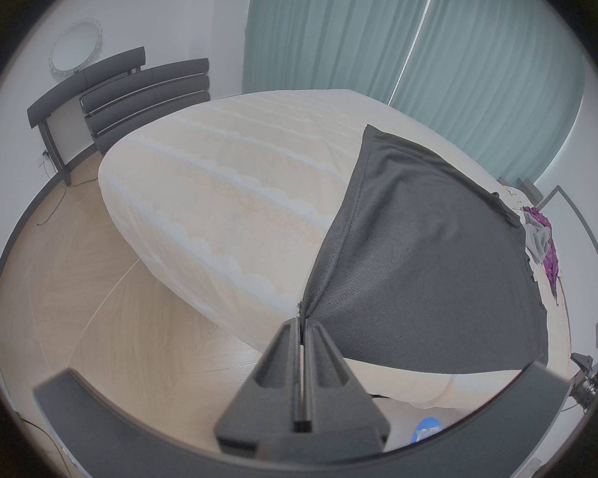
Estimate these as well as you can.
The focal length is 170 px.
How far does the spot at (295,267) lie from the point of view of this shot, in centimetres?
12 centimetres.
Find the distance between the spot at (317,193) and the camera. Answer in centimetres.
16 centimetres.
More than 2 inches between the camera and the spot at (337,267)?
Yes.
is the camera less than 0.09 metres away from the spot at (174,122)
No.
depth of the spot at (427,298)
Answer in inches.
5 inches.
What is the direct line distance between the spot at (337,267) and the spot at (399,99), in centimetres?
171 centimetres.
